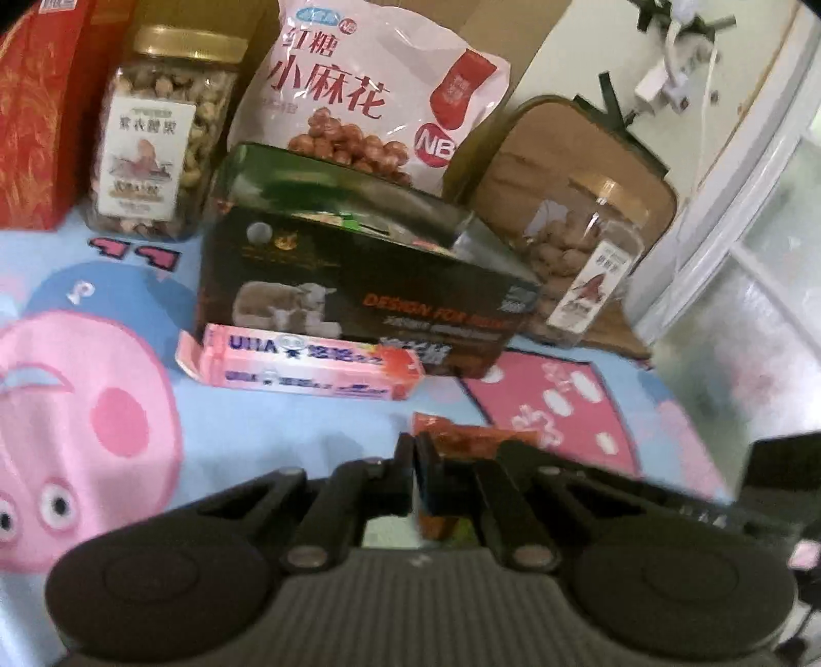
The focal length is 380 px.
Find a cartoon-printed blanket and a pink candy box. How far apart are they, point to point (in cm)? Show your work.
Cartoon-printed blanket: pixel (267, 411), depth ≈ 17.2 cm
Pink candy box: pixel (303, 367), depth ≈ 17.6 cm
Difference in the image plane ≈ 2.7 cm
Depth difference = 17.6 - 17.2 = 0.4 cm
Distance = sqrt(difference in the image plane^2 + depth difference^2) = sqrt(2.7^2 + 0.4^2) = 2.7 cm
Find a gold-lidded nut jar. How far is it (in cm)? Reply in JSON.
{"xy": [159, 139], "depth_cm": 17.1}
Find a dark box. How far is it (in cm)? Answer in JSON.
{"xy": [359, 288], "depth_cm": 18.5}
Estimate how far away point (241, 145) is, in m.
0.205
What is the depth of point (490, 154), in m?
0.377
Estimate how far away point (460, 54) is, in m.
0.266
